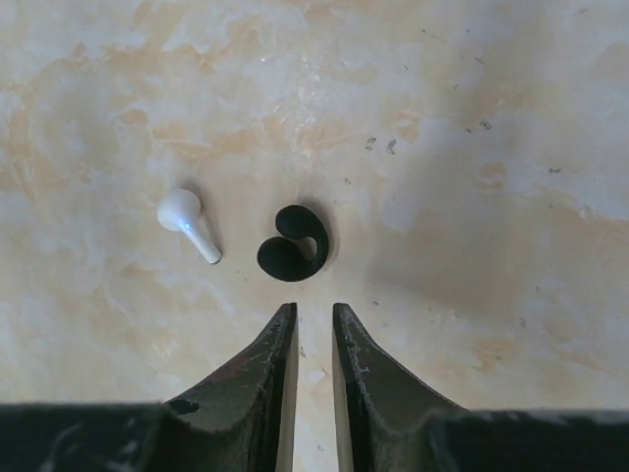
**Question:** The spot at pixel (568, 182) — depth? Use a full sentence.
**Answer:** Along the camera's viewing axis, the spot at pixel (568, 182) is 0.128 meters out.

**Question:** Looking at this photo, is the spot at pixel (514, 385) or the spot at pixel (615, 263) farther from where the picture was taken? Use a full sentence.
**Answer:** Given the spot at pixel (514, 385) and the spot at pixel (615, 263), the farther one from the lens is the spot at pixel (514, 385).

**Question:** Which is closer: the spot at pixel (506, 232), the spot at pixel (262, 67)? Use a full sentence.
**Answer:** In this photo, of the spot at pixel (506, 232) and the spot at pixel (262, 67), the one closer to the camera is the spot at pixel (506, 232).

**Question:** What's the 3D distance the spot at pixel (514, 385) to the spot at pixel (615, 263)? Use a full sentence.
**Answer:** From the spot at pixel (514, 385) to the spot at pixel (615, 263) it is 0.051 meters.

